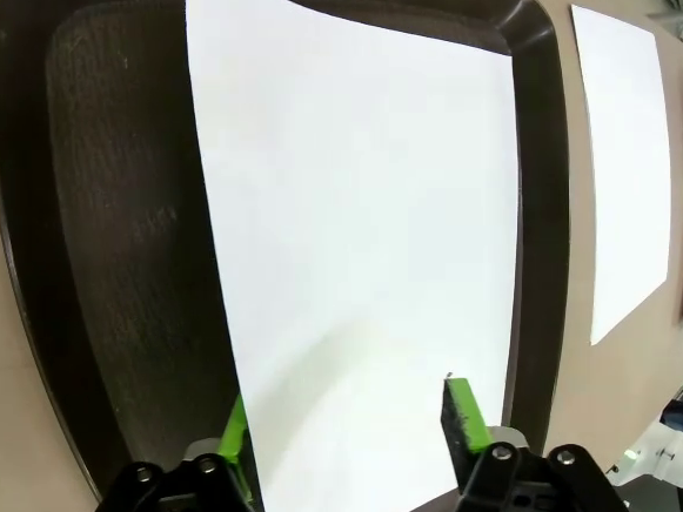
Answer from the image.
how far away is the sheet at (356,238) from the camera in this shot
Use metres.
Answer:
About 0.203 m
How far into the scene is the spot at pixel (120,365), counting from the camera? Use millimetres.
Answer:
About 160 mm
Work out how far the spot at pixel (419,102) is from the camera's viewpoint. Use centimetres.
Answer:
About 20.6 cm
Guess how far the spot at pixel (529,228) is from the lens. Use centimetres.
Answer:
About 25.7 cm
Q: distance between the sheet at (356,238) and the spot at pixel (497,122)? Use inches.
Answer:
About 4.6 in
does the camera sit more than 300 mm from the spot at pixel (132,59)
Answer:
No
